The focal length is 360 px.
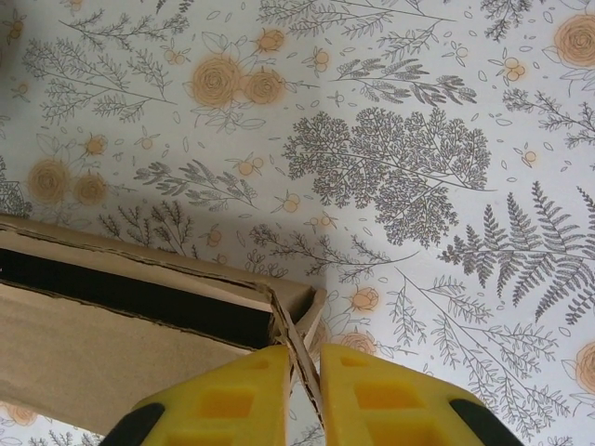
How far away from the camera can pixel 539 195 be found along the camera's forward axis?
0.265m

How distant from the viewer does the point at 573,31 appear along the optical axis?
266mm

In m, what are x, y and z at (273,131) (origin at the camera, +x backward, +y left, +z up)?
(-0.293, 0.021, 0.073)

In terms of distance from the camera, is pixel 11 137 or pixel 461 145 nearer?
pixel 461 145

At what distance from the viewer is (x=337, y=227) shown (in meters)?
0.283

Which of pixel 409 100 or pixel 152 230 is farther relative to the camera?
pixel 152 230

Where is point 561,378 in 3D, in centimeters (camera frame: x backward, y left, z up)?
(-25.9, -18.8, -11.2)

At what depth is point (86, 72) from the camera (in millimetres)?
316

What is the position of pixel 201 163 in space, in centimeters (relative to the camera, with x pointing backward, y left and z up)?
(-30.0, 8.2, 4.8)

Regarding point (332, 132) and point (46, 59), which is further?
point (46, 59)

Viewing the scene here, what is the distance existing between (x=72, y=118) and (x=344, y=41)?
0.243 metres

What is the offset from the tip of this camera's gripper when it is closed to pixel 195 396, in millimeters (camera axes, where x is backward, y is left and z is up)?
(26, 21, 3)

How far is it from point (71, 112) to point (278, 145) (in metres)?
0.190

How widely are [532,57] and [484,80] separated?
1.48 inches

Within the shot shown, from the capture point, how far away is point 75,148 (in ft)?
1.034

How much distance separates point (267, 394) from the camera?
0.224 ft

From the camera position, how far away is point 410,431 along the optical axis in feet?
0.195

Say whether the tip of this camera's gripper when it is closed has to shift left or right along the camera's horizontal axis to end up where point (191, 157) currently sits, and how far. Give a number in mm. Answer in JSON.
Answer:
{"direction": "left", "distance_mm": 91}

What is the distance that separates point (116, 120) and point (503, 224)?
0.325 meters

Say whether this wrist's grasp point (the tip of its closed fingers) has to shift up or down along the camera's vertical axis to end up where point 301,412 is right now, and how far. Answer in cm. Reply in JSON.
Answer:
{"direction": "down", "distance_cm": 11.3}

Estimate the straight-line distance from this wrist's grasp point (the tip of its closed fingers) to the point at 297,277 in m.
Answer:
0.193

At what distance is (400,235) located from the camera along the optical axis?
0.277m

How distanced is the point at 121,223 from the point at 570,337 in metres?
0.360

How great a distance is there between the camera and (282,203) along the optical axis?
0.950 ft

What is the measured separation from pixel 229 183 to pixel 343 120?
104 mm
